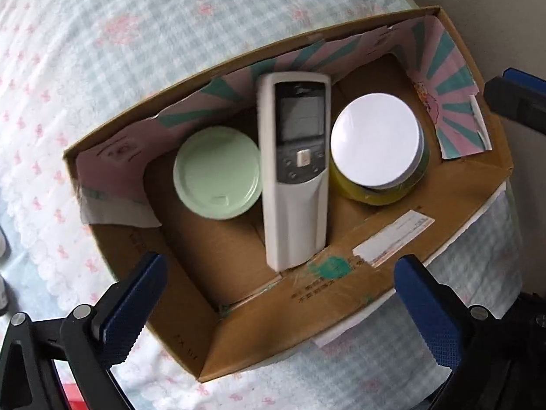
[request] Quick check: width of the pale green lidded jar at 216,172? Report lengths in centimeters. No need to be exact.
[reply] 7 cm
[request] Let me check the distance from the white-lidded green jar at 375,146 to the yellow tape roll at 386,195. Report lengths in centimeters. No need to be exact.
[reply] 6 cm
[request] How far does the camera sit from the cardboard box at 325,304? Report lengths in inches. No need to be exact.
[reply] 7 in
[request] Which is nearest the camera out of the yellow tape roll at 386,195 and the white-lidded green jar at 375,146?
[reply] The white-lidded green jar
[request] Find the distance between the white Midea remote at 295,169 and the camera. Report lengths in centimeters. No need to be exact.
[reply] 20 cm
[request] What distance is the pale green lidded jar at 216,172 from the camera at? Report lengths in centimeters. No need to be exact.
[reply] 20 cm
